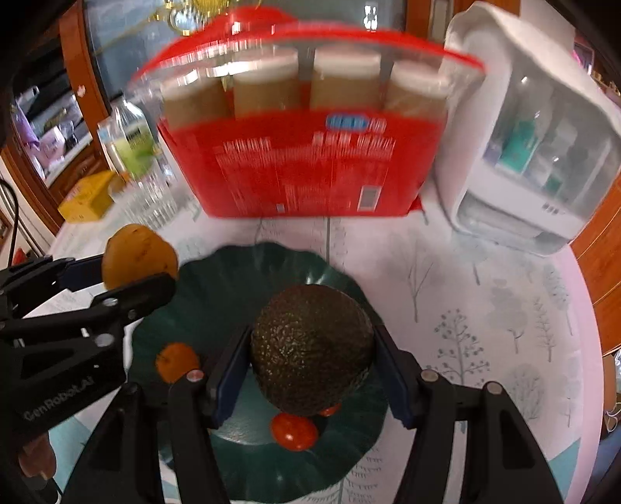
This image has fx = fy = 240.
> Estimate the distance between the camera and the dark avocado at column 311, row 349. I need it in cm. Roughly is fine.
9 centimeters
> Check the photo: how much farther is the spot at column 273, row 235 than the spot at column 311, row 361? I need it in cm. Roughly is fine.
19 centimeters
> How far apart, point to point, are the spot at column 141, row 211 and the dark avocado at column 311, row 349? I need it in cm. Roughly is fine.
31 centimeters
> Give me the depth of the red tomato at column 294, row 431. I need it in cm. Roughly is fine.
14 centimeters
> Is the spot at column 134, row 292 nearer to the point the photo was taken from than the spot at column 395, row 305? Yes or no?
yes
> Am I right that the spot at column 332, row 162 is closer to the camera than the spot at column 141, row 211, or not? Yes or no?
yes
